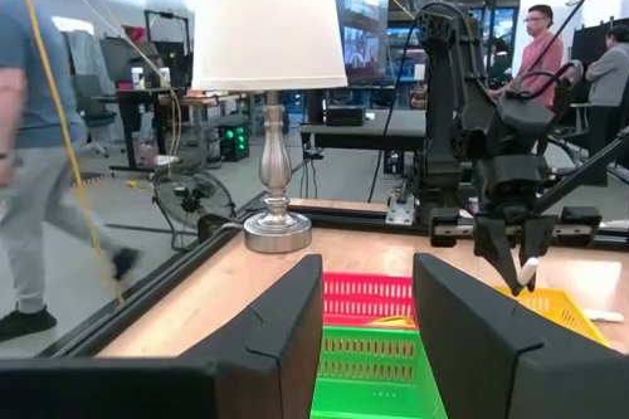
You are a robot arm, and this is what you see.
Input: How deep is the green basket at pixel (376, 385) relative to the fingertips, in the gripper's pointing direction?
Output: Approx. 21.6cm.
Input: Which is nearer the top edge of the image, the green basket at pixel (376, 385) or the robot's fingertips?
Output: The robot's fingertips are nearer the top of the image than the green basket at pixel (376, 385).
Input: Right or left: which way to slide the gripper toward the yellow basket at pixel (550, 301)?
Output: Right!
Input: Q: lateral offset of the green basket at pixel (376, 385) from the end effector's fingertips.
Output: From here, 4.0cm right.
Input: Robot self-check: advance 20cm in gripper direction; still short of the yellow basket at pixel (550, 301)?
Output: Yep
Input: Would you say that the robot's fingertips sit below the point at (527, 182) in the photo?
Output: Yep.
